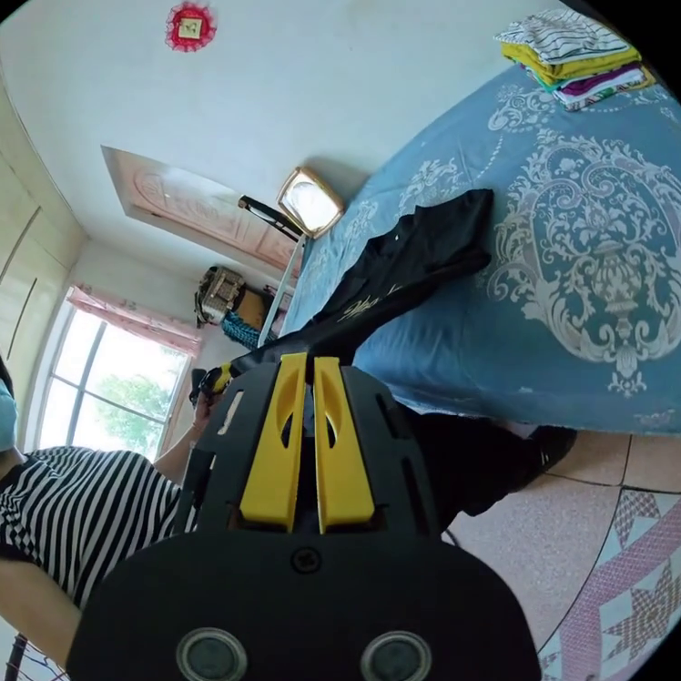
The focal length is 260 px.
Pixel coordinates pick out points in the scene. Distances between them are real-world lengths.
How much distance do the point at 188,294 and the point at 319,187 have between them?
118.71 inches

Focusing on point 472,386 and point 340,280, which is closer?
point 472,386

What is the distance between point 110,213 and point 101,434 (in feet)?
11.199

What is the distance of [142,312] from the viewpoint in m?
3.062

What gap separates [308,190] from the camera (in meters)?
1.473

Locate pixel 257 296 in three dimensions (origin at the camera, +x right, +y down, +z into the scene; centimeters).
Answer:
(-112.3, -61.6, 332.3)

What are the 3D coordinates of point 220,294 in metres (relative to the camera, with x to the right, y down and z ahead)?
(-1.464, -0.592, 2.901)

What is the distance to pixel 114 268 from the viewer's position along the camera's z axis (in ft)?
9.469

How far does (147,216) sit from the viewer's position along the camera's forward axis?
226.0 centimetres

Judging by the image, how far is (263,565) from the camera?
0.125 feet

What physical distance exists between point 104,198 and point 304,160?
8.489ft

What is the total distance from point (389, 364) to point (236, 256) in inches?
108.46

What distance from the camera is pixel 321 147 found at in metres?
1.215

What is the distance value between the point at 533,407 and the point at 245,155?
188.7 centimetres

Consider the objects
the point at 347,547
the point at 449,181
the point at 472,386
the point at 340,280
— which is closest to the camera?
the point at 347,547

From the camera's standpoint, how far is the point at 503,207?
0.470m

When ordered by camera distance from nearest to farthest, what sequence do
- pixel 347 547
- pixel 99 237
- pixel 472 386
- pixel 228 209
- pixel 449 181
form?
pixel 347 547, pixel 472 386, pixel 449 181, pixel 228 209, pixel 99 237

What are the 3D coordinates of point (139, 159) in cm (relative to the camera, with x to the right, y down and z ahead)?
(-166.9, -165.6, 145.9)

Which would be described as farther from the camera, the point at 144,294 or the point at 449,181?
the point at 144,294

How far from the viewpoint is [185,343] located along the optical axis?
11.097ft

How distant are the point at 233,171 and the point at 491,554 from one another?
249.3 centimetres

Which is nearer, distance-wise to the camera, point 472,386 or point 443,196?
point 472,386

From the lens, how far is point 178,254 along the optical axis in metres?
2.901
